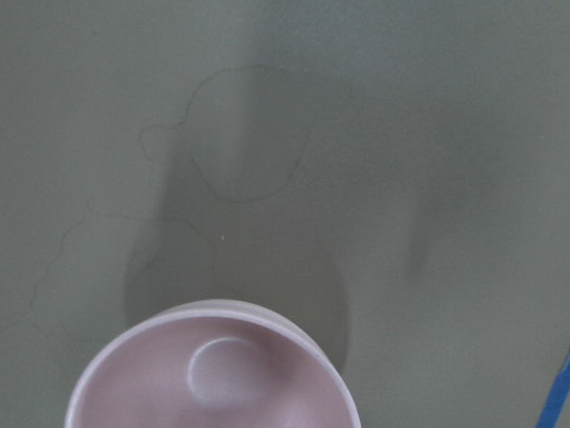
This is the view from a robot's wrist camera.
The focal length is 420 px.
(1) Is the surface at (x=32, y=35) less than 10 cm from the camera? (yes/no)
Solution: No.
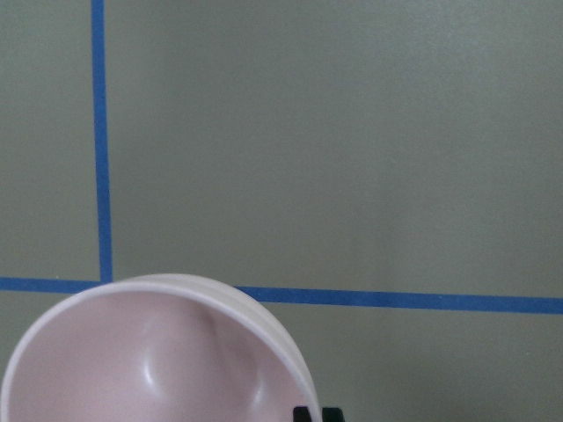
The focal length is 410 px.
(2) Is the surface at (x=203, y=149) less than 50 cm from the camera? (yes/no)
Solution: Yes.
